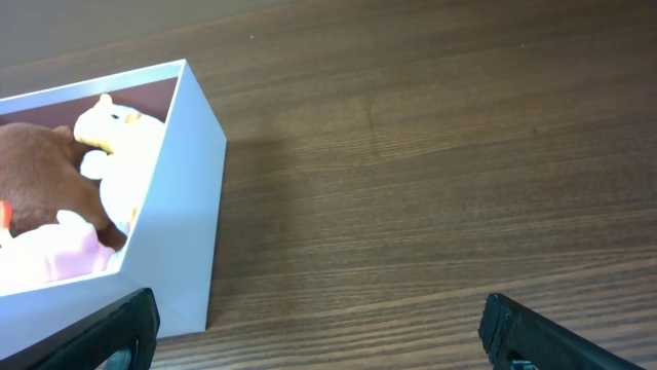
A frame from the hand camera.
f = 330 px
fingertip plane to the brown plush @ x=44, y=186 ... 14.4 cm
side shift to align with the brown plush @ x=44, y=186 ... 20.5 cm left
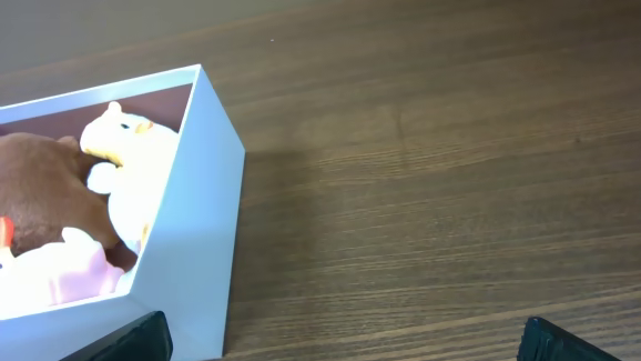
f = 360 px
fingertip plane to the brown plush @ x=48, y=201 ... 14.4 cm
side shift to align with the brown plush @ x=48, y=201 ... 20.5 cm left
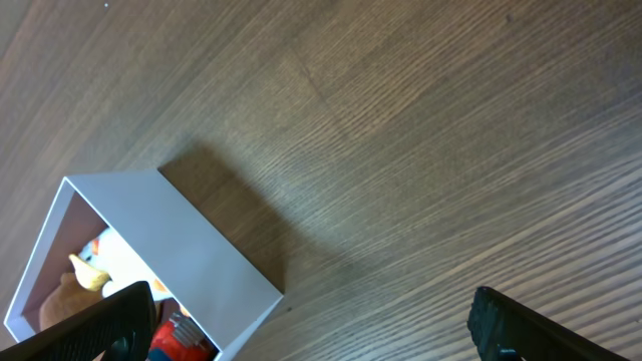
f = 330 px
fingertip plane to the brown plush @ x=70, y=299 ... 16.3 cm
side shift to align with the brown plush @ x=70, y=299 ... 24.1 cm left
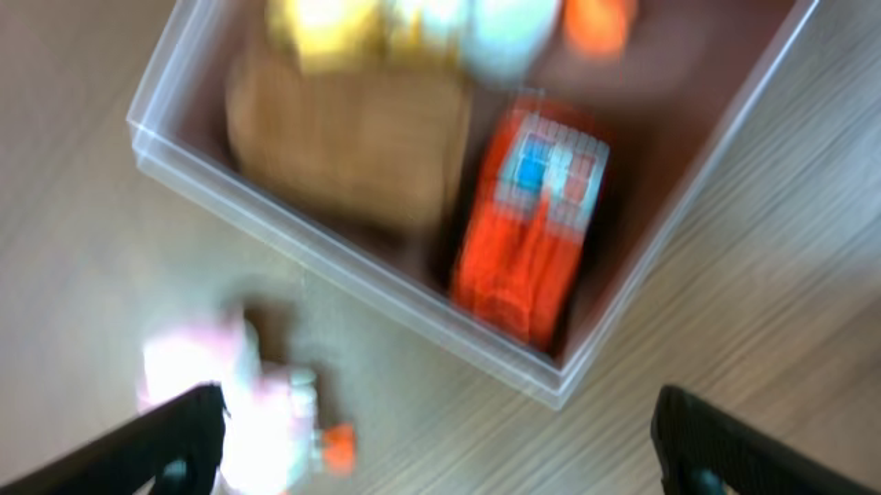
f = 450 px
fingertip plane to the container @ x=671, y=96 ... 18.1 cm
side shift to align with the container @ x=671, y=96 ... 12.4 cm right
